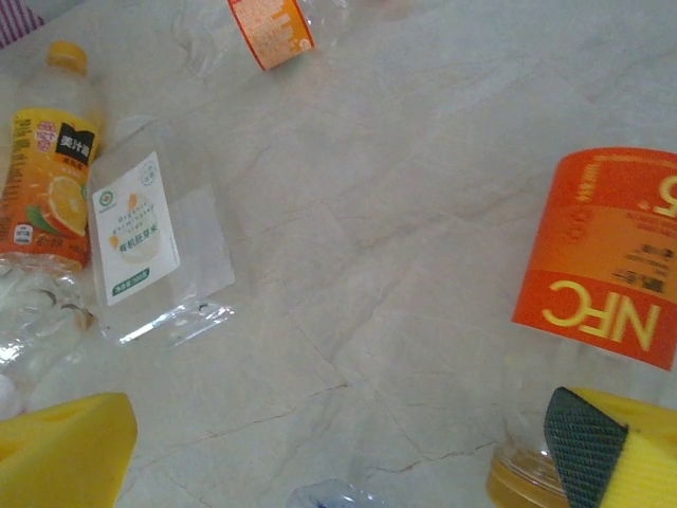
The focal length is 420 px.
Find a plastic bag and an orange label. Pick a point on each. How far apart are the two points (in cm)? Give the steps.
Plastic bag: pixel (161, 258), depth ≈ 24.7 cm
Orange label: pixel (273, 26), depth ≈ 27.1 cm
Difference in the image plane ≈ 16.4 cm
Depth difference = 27.1 - 24.7 = 2.4 cm
Distance = √(difference in the image plane² + depth difference²) = √(16.4² + 2.4²) = 16.6 cm
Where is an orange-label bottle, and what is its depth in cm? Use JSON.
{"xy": [55, 143], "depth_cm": 33.0}
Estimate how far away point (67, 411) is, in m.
0.08
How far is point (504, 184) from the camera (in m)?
0.23
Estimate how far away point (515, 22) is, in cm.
24.8
